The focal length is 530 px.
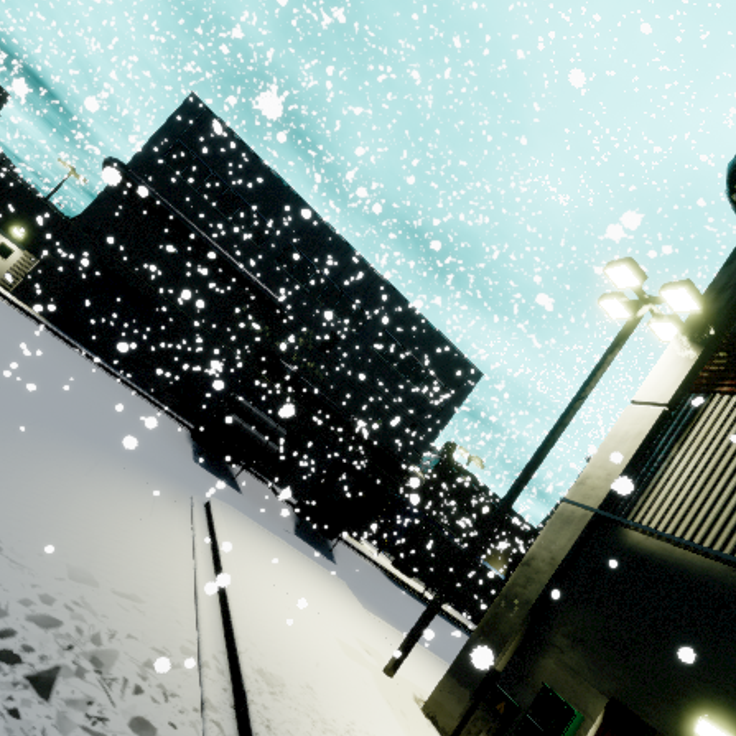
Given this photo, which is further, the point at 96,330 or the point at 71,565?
the point at 96,330

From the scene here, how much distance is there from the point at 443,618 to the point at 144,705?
29.1m

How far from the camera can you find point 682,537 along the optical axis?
796 cm

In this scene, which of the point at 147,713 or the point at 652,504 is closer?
the point at 147,713

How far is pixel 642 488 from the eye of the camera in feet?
30.3

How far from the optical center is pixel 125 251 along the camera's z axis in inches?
1219

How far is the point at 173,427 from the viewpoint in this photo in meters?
26.5

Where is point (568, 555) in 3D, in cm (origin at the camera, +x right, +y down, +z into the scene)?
(369, 347, 921)

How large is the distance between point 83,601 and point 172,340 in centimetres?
2762

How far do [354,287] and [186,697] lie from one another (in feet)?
103

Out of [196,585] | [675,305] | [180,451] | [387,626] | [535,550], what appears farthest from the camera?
[180,451]

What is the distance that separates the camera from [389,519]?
1928 inches

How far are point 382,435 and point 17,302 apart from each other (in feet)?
71.7

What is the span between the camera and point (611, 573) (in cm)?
847

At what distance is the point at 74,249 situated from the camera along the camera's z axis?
98.4ft

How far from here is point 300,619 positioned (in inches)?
370

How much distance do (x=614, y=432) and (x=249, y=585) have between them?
778cm

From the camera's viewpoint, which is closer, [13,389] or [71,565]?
[71,565]

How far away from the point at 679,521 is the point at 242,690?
7.10m

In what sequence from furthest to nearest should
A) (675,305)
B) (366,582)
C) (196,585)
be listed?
(366,582), (675,305), (196,585)

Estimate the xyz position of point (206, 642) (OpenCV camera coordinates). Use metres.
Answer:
(-2.07, 3.55, 6.46)

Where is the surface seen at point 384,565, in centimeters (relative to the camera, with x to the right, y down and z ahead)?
(107, 1271, 3236)

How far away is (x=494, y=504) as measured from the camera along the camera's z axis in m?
50.4
